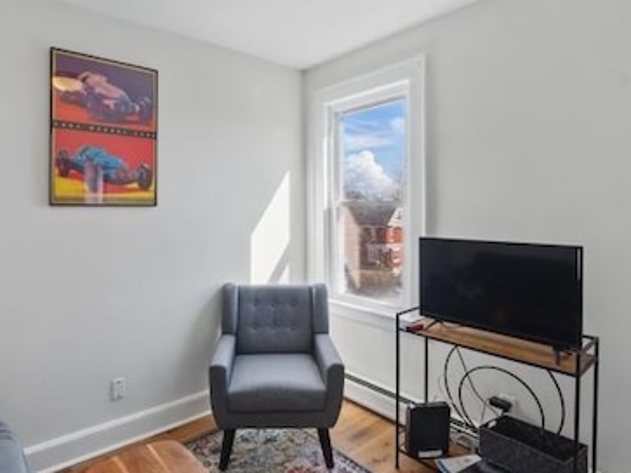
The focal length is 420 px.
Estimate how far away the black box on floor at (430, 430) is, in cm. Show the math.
Edge pixels: (428, 402), (428, 458)
Real size ≈ 29.0 cm
Size in the image = 458 - 402 = 56 px
Depth = focal length × real size / size in the image = 420 × 29.0 / 56 = 217.5 cm
